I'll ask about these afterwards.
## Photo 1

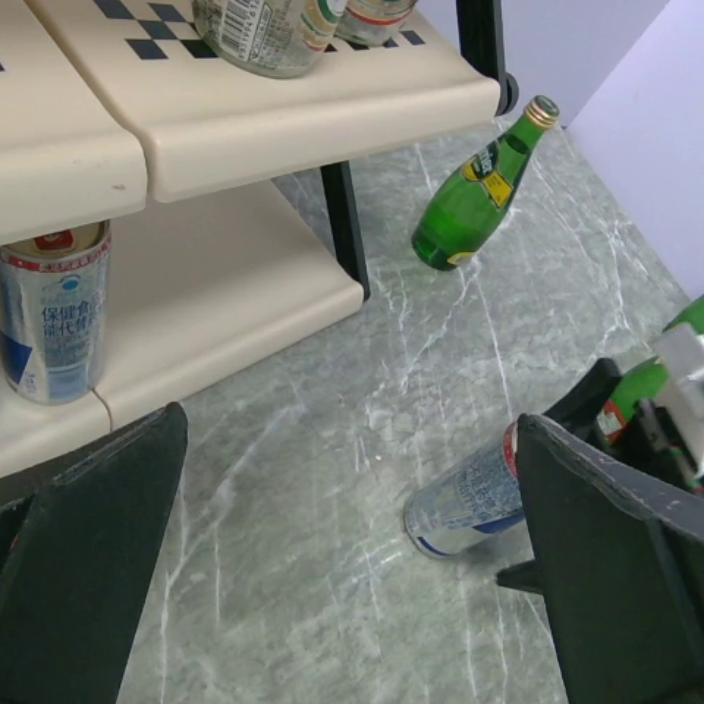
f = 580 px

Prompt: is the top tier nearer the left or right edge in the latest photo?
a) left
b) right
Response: a) left

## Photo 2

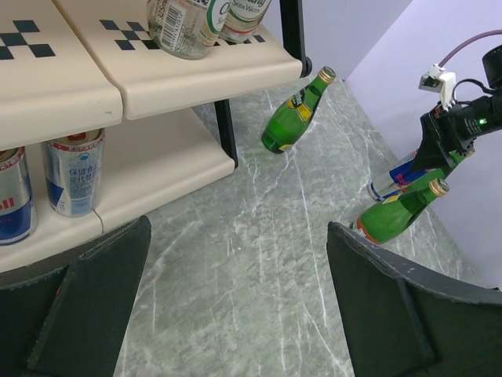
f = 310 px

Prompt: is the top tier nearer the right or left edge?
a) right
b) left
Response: b) left

